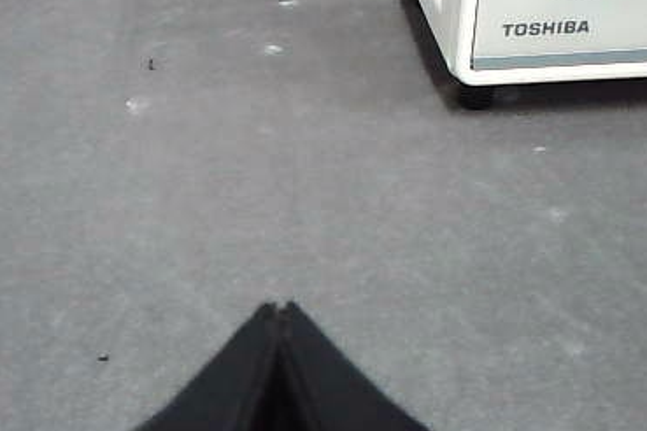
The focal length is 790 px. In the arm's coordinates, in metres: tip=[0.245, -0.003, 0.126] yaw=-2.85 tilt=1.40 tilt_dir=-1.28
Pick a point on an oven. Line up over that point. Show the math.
Oven: pixel (616, 11)
Where the gripper would land: below the image
Gap right in the image ≈ 0.159 m
Gap up in the image ≈ 0.273 m
Image right, in the arm's axes = (cos(yaw), sin(yaw)) = (cos(-2.85), sin(-2.85)) = (-0.958, -0.287)
Image up, in the arm's axes = (-sin(yaw), cos(yaw)) = (0.287, -0.958)
Move = gap right × image right + gap up × image up = 0.159 × (-0.958, -0.287) + 0.273 × (0.287, -0.958) = (-0.074, -0.307) m
Goal = tip + move = (0.245, -0.003) + (-0.074, -0.307) = (0.171, -0.310) m
Length of the move = √((-0.074)² + (-0.307)²) = 0.316 m
Lined up before the move (within 0.02 m)? 0.316 ≥ 0.02, so no
